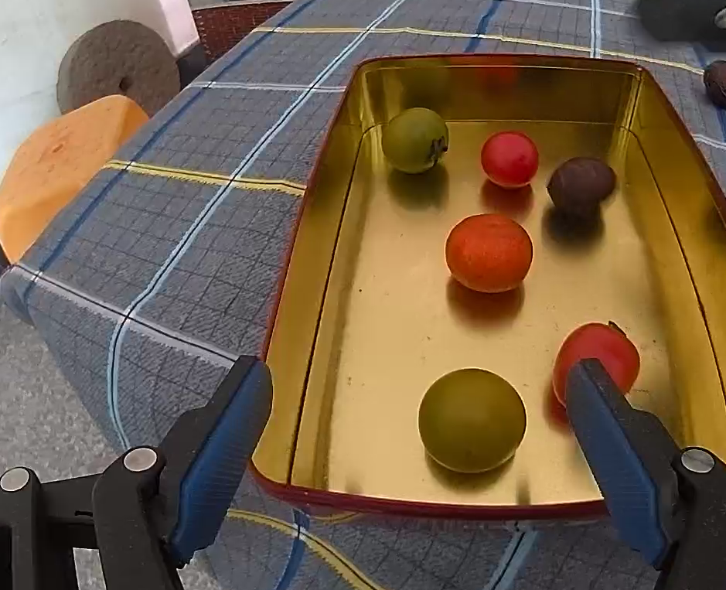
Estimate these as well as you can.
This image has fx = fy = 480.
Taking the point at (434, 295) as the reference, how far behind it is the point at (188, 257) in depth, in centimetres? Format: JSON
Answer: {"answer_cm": 3.9}
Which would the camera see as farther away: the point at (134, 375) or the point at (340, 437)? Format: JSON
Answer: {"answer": "point at (134, 375)"}
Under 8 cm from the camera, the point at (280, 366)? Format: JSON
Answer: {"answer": false}
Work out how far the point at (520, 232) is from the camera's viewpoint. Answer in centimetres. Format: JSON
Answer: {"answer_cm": 18.9}
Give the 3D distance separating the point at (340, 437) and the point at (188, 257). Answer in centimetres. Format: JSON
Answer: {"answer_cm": 13.4}
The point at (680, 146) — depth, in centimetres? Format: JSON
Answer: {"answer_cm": 18.6}
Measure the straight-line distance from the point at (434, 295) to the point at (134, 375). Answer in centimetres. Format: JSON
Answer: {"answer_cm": 15.0}
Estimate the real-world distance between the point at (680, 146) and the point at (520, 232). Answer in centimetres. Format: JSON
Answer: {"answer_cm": 10.0}
